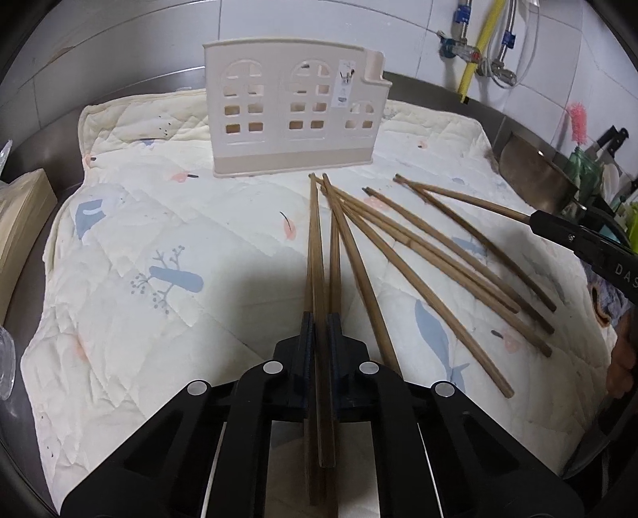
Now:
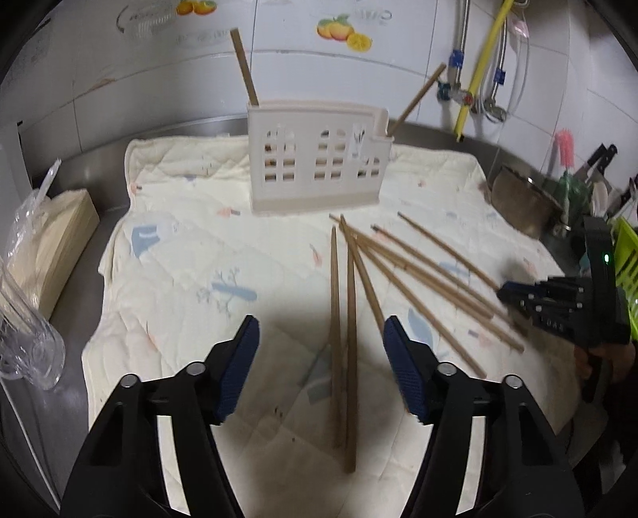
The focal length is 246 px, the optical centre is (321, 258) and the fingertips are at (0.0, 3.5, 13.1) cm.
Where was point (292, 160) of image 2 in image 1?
[260, 105]
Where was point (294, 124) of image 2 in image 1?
[261, 58]
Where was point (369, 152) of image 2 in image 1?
[360, 96]
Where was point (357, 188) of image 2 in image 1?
[346, 143]
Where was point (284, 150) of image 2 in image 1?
[249, 93]
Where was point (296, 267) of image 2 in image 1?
[260, 241]
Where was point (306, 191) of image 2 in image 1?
[280, 146]
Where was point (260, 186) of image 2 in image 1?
[220, 140]
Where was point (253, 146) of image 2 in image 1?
[210, 90]
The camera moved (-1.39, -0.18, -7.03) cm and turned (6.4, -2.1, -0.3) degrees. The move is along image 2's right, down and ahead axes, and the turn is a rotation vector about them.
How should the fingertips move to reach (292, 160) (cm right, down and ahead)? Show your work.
In image 1: (260, 105)
Lens distortion: too large to triangulate
Estimated depth ≈ 27.3 cm
Right of the camera ≈ -3.4 cm
Down from the camera ≈ -11.5 cm
From the fingertips = (right, down, depth) − fingertips = (-3.4, -11.5, 27.3) − (0.0, 3.5, 13.1) = (-3.4, -15.0, 14.2) cm
Between the fingers? no
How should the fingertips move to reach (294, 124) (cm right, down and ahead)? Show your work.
In image 1: (261, 58)
Lens distortion: too large to triangulate
Estimated depth ≈ 24.1 cm
Right of the camera ≈ -2.9 cm
Down from the camera ≈ -14.7 cm
From the fingertips = (right, down, depth) − fingertips = (-2.9, -14.7, 24.1) − (0.0, 3.5, 13.1) = (-2.9, -18.2, 11.0) cm
Between the fingers? no
